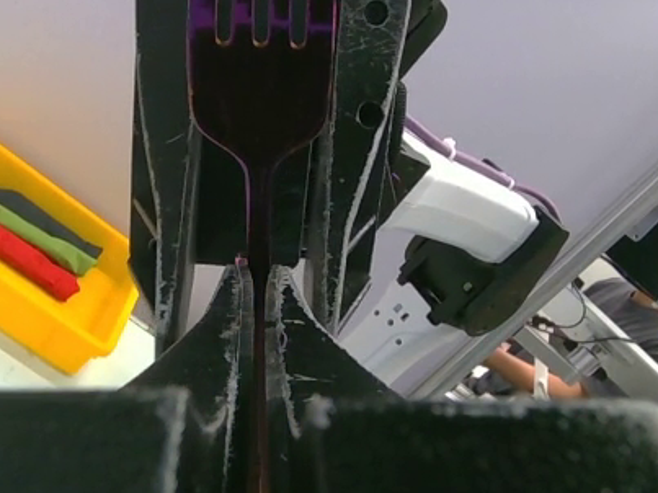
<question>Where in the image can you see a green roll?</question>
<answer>(23, 227)</answer>
